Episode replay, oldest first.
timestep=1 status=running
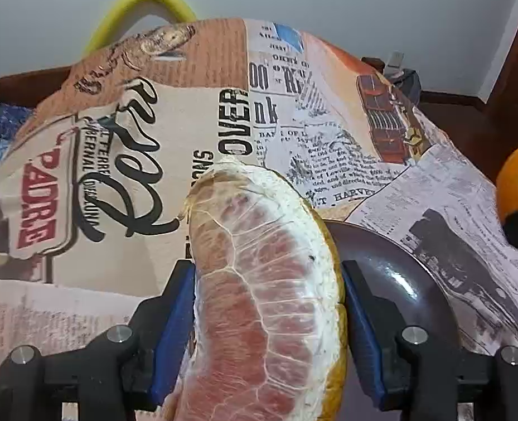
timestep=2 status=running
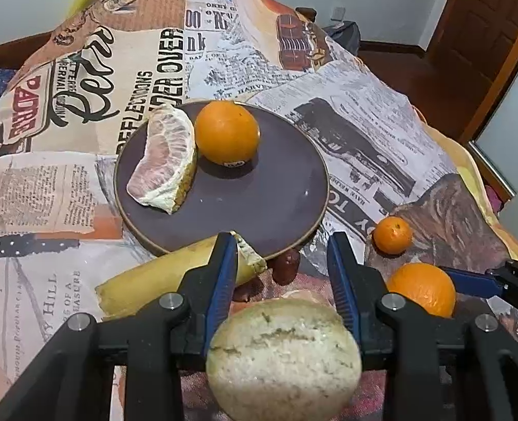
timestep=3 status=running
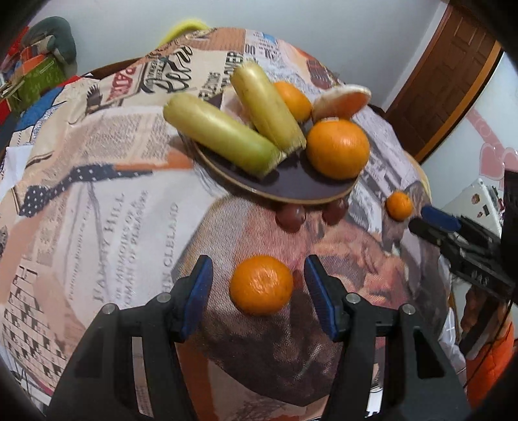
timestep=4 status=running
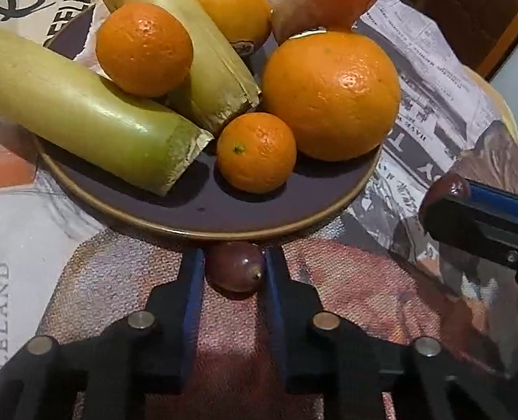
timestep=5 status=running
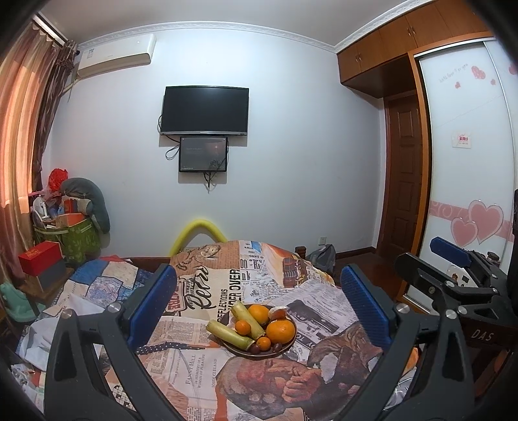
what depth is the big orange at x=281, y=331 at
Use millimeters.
381 mm.
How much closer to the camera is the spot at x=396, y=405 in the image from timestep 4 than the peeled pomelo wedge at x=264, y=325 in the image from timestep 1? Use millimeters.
27 mm.
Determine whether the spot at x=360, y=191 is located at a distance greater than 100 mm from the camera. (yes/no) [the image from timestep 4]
Yes.
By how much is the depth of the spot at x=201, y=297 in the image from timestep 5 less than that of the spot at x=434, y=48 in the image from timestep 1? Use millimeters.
1027 mm.
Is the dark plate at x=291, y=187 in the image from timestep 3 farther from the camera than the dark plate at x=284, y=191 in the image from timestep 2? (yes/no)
No.
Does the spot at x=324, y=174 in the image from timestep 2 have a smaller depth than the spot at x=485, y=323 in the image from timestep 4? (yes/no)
No.
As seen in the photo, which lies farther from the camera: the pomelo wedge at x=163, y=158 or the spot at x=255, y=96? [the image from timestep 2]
The spot at x=255, y=96.
